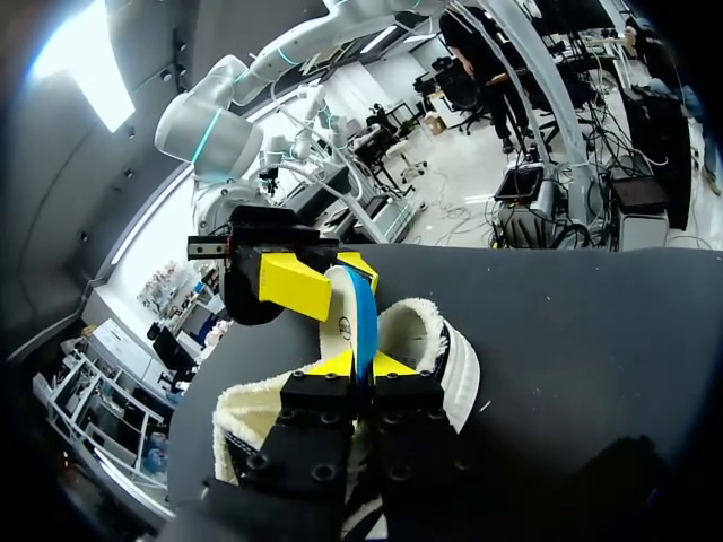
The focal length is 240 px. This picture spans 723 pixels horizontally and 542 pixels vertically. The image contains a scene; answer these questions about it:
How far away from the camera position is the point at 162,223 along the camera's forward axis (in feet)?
11.21

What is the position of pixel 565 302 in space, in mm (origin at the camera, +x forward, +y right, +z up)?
(114, 132, -24)

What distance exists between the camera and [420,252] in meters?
0.26

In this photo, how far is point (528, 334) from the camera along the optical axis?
0.12m

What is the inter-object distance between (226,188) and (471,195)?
1838mm

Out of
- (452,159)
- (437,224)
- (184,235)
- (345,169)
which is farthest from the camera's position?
(184,235)

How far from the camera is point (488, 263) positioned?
0.18 m

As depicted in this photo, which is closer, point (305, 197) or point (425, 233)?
point (305, 197)

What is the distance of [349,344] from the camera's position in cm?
11.2

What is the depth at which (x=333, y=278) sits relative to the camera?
0.13 metres

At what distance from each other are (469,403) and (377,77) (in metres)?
6.26

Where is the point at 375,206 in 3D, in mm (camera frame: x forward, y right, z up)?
(1773, 90, 451)

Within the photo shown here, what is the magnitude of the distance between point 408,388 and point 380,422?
0.64 inches

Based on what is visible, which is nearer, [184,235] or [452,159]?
[452,159]

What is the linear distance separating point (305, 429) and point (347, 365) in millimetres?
36

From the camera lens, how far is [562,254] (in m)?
0.14

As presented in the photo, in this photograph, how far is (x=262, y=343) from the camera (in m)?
0.36

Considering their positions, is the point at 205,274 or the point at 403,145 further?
the point at 205,274

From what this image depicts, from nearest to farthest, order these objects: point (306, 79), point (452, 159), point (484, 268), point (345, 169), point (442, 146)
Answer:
point (484, 268)
point (345, 169)
point (452, 159)
point (442, 146)
point (306, 79)

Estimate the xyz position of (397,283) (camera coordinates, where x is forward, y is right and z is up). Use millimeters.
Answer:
(247, 35, -19)

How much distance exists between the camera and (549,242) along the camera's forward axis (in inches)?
30.58

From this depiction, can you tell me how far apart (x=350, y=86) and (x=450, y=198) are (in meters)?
4.58

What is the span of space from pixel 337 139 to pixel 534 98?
163.8cm
